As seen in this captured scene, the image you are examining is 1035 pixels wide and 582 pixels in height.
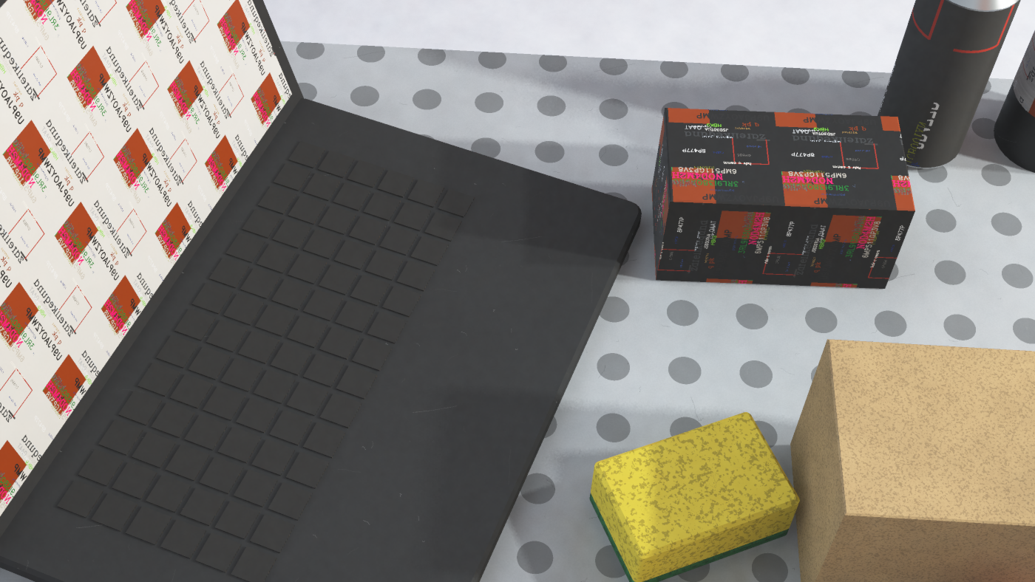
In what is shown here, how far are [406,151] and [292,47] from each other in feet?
0.411

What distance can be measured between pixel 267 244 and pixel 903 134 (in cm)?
37.6

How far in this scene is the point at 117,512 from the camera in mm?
709

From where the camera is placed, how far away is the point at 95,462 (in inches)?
28.55

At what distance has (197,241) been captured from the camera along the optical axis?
80.8 centimetres

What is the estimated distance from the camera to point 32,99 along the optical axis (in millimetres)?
677

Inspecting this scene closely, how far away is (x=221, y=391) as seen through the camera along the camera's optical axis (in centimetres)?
75.3

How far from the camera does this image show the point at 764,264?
0.807m

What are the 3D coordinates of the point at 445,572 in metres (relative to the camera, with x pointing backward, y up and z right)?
(-0.696, -0.135, -0.034)

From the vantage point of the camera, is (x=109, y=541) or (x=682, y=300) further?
(x=682, y=300)

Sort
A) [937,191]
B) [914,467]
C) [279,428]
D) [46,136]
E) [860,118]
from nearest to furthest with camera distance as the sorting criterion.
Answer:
1. [914,467]
2. [46,136]
3. [279,428]
4. [860,118]
5. [937,191]

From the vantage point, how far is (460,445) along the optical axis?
73.9cm

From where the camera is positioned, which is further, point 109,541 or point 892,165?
point 892,165

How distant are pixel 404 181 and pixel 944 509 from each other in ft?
1.197

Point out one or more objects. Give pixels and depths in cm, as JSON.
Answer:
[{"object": "sponge", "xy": [692, 498], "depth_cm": 69.8}]

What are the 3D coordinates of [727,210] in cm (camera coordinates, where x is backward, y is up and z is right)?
(-77.1, 4.3, 11.1)

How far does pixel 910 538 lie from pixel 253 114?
0.435 metres

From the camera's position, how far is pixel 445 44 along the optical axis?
6.401 feet
